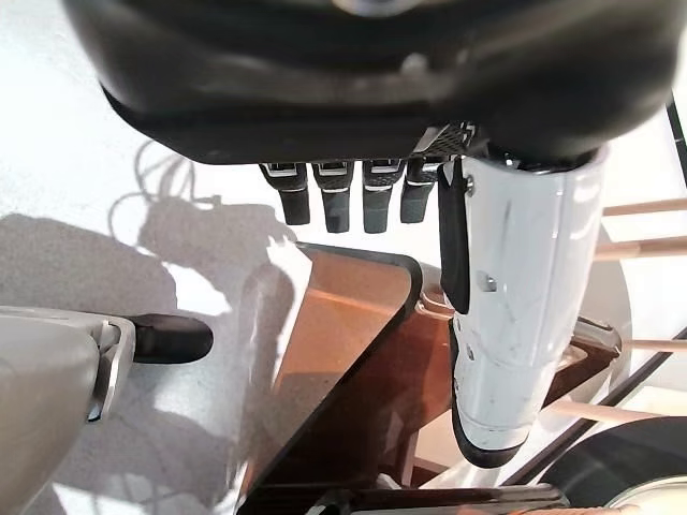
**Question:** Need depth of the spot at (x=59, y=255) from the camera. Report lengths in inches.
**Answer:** 17.0 inches

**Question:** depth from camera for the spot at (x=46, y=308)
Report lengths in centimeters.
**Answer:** 39.4 centimeters

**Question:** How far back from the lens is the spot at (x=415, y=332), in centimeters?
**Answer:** 27.6 centimeters

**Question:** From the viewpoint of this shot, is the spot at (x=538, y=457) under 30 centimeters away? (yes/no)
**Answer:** no

